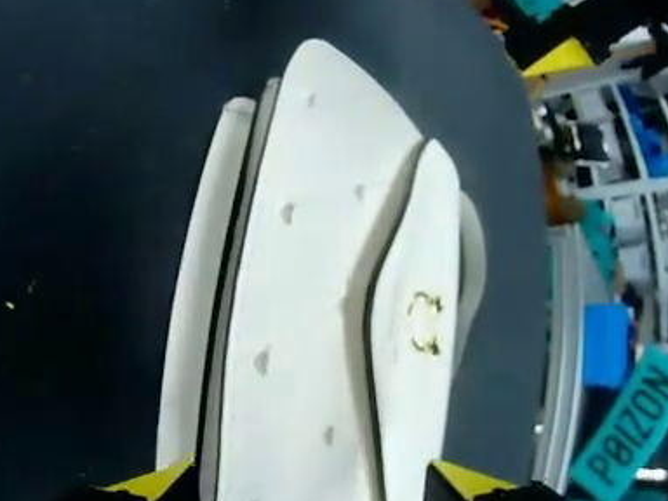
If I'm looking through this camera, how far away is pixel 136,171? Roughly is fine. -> approx. 14 centimeters
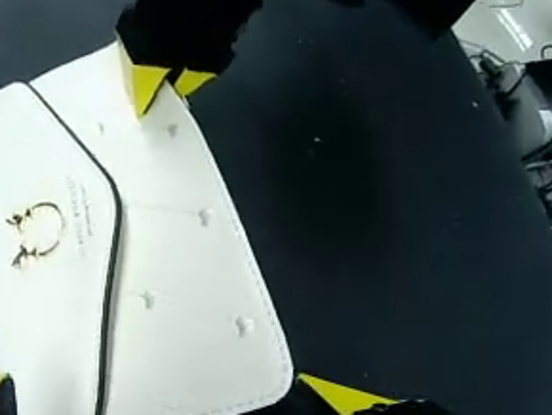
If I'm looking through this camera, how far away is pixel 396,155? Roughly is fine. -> approx. 25 centimeters
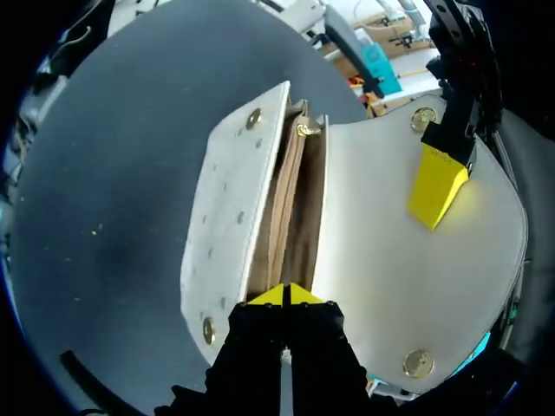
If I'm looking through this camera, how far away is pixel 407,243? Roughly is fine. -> approx. 9 centimeters
